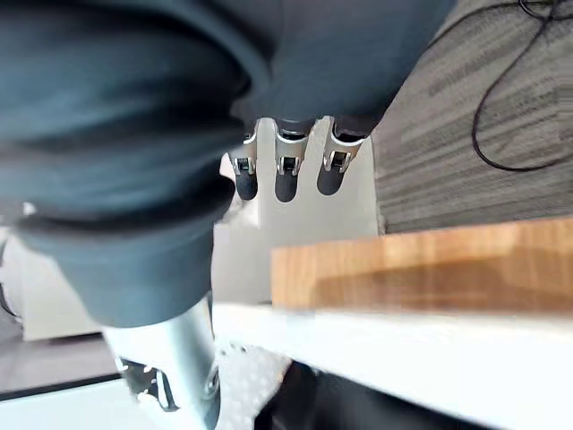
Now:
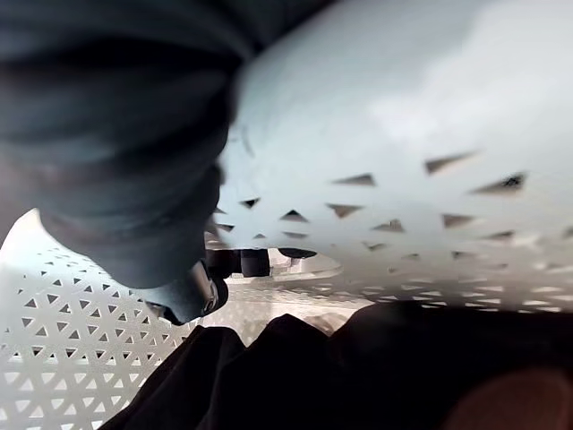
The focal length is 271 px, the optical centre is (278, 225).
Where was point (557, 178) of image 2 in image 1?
out of view
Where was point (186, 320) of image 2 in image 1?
on the gripper
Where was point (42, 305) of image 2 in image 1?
out of view
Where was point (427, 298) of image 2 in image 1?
out of view
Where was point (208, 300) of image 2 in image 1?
on the gripper
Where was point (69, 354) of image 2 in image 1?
out of view
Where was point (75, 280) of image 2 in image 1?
out of view
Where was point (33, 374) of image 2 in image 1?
out of view
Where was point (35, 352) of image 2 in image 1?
out of view
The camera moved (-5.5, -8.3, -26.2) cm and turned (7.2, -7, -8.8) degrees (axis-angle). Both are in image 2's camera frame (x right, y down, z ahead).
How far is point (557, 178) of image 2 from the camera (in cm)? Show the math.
Same point in image 1: out of view, so can't triangulate
Depth ≈ 4.4 cm
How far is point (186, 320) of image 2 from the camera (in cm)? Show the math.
Same point in image 1: it moves with the camera, so can't triangulate
Depth ≈ 8.9 cm
